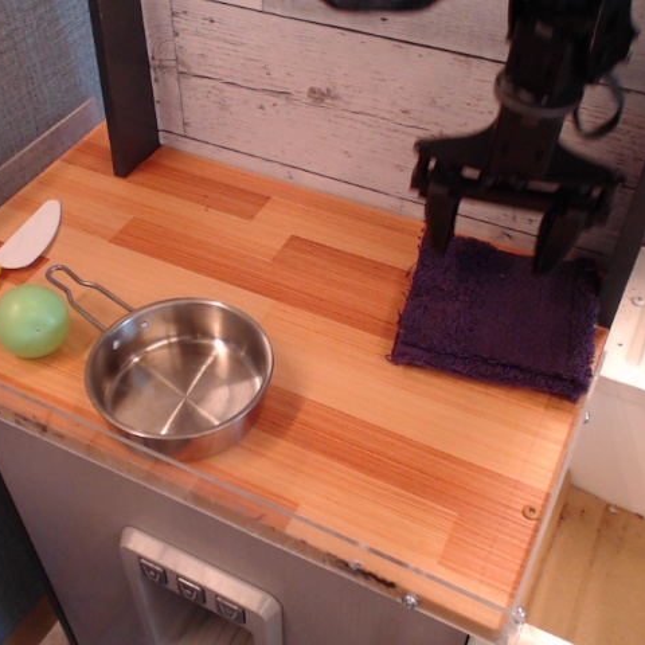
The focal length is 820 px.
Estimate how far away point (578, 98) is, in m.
0.373
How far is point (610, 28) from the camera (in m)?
0.348
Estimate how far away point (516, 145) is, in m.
0.394
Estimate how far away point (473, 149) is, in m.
0.419
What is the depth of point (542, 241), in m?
0.451
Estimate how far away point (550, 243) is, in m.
0.430
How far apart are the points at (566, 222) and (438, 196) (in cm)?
6.6
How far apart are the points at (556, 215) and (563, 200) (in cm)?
1.3
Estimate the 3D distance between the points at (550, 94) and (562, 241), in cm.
8.9
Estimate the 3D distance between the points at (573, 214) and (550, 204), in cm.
1.4
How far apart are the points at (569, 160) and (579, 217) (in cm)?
2.9
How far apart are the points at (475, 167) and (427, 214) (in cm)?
3.9
